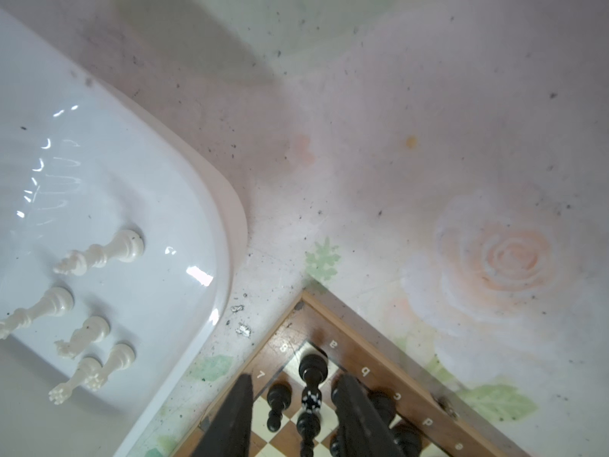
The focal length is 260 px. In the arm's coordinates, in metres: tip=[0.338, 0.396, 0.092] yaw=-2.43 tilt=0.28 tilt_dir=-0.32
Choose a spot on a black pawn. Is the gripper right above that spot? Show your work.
Black pawn: pixel (278, 399)
Spot straight below the gripper: (307, 307)
Offset right in the picture ≈ -0.017 m
Offset up in the picture ≈ -0.057 m
Picture right, in the arm's axes = (cos(yaw), sin(yaw)) = (cos(-2.43), sin(-2.43)) = (-0.757, -0.653)
Picture up, in the arm's axes = (-sin(yaw), cos(yaw)) = (0.653, -0.757)
Move = offset right * picture right + offset up * picture up = -0.017 * (-0.757, -0.653) + (-0.057) * (0.653, -0.757) = (-0.024, 0.054) m
New position = tip + move = (0.338, 0.396) + (-0.024, 0.054) = (0.314, 0.450) m
Distance to move = sqrt((-0.024)^2 + 0.054^2) = 0.059 m
Lined up (within 0.02 m)? 0.059 >= 0.02, so no
